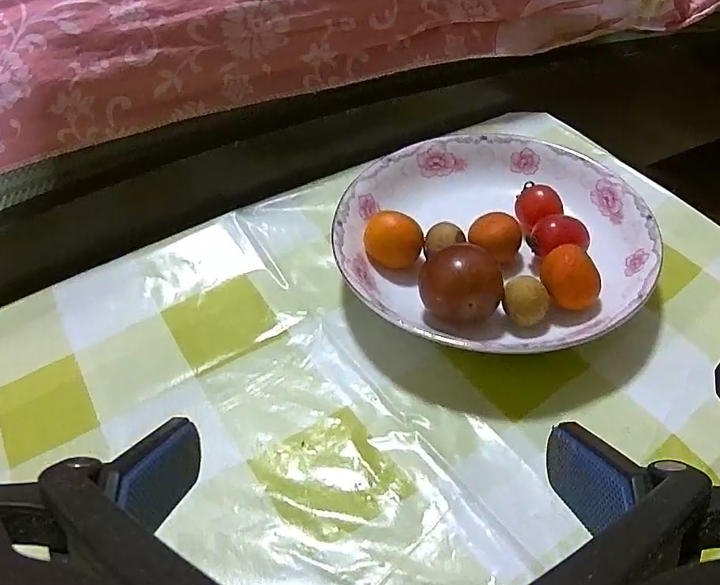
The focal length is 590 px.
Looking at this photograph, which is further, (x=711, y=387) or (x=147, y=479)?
(x=711, y=387)

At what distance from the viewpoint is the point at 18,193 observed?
0.321 metres

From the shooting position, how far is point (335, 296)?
0.329m

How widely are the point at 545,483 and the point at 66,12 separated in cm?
36.2

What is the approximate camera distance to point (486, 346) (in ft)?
0.837

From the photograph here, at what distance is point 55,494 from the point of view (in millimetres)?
81

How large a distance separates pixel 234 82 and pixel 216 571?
0.281 m

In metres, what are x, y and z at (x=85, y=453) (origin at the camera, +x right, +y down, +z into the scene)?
(-0.134, 0.078, 0.259)

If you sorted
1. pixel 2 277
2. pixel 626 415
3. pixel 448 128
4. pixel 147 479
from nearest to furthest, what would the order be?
pixel 147 479
pixel 626 415
pixel 2 277
pixel 448 128

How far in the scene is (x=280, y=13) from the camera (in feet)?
1.109

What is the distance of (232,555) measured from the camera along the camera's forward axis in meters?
0.224

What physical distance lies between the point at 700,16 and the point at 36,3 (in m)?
0.575

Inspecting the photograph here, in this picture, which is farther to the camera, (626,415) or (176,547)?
(626,415)

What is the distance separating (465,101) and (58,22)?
0.292m

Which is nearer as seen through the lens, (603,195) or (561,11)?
(603,195)

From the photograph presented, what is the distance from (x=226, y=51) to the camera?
33.4 cm

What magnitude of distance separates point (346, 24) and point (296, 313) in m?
0.195

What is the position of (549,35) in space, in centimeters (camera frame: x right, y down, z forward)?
(15.3, -21.0, 43.1)

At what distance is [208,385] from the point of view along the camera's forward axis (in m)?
0.289

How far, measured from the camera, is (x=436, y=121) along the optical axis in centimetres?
42.4

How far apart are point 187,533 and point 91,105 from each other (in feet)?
0.795

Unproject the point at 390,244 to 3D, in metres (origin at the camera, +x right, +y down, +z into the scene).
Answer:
(0.016, -0.026, 0.316)

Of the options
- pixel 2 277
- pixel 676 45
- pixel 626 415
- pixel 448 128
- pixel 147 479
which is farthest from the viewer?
pixel 676 45
